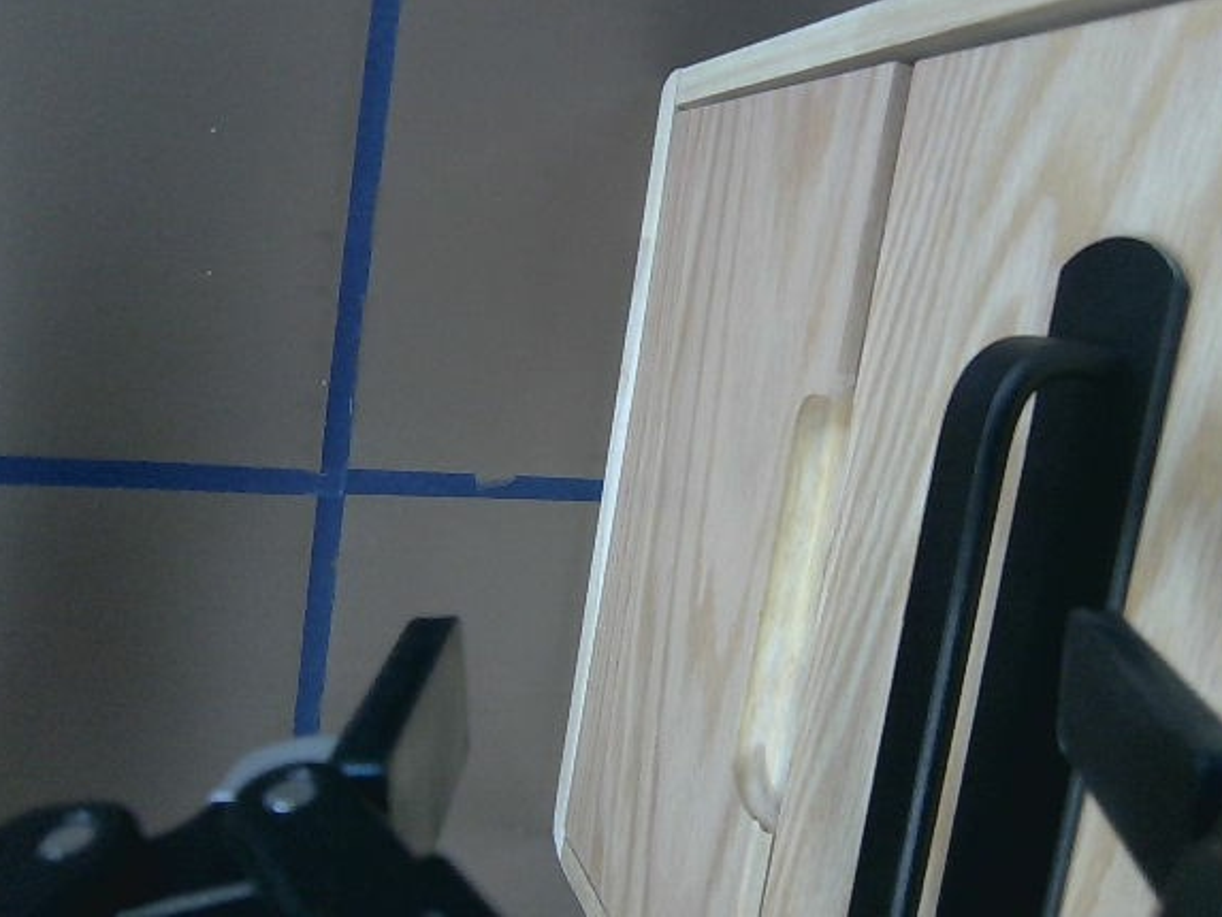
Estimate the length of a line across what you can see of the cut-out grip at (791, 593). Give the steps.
True size ~ 12.5 cm
Opposite edges: (751, 816), (828, 396)
Size in pixels = sqrt((828 - 751)**2 + (816 - 396)**2) = 427 px
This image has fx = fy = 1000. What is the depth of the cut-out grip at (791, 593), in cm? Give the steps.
Distance from the camera = focal length * true size / size in pixels = 1000 * 12.5 / 427 = 29.3 cm
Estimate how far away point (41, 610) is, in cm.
34.7
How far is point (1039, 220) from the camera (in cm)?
21.2
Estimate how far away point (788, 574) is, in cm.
28.7
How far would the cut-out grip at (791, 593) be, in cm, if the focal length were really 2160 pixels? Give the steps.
Distance from the camera = focal length * true size / size in pixels = 2160 * 12.5 / 427 = 63.2 cm
